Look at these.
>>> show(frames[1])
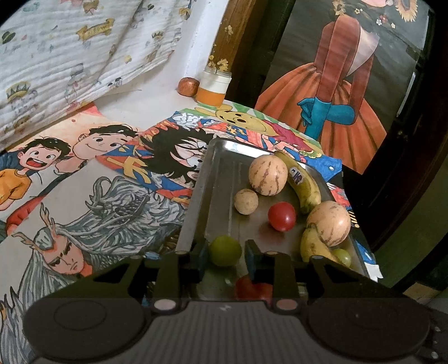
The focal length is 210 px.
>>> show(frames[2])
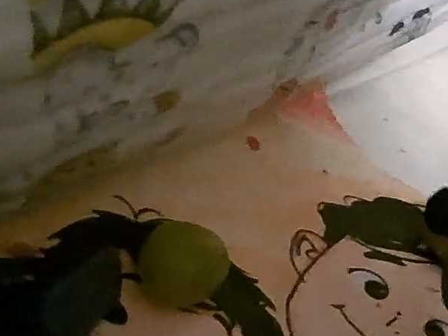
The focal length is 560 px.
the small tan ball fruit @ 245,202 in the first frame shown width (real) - 2.7cm.
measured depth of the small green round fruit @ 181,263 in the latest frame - 15.5cm.
